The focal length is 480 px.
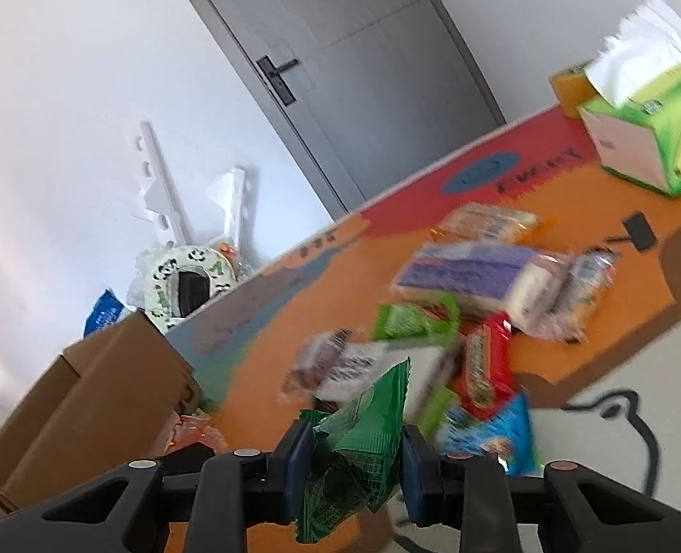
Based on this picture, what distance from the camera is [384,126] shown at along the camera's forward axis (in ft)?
6.365

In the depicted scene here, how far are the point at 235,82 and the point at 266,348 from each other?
1.674m

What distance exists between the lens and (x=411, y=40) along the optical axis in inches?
71.47

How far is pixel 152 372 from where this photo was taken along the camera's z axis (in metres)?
0.362

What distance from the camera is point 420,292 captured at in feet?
1.026

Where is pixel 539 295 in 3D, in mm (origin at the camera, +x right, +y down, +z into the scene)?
(106, 9, 243)

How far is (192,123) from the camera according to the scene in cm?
186.7

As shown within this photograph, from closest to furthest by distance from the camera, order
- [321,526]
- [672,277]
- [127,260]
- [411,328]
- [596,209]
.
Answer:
1. [321,526]
2. [672,277]
3. [411,328]
4. [596,209]
5. [127,260]

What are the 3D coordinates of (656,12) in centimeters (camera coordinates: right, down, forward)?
(24.3, -21.5, 27.8)

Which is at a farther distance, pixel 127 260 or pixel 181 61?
pixel 127 260

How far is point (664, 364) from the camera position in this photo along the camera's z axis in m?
0.179

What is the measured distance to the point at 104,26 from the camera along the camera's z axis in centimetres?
167.5

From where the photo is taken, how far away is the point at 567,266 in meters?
0.248

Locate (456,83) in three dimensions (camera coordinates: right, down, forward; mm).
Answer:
(481, -821, 1890)

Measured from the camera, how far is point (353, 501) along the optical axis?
0.396ft

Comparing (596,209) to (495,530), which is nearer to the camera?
(495,530)

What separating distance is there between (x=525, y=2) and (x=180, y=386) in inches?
53.00

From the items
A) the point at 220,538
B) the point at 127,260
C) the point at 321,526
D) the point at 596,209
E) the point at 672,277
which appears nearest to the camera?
the point at 220,538

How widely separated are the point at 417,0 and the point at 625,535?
2.086 metres

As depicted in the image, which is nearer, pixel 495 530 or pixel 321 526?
pixel 495 530

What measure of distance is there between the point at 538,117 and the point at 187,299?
5.080ft

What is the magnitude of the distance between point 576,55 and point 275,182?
4.203 ft

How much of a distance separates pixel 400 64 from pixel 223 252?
3.411ft
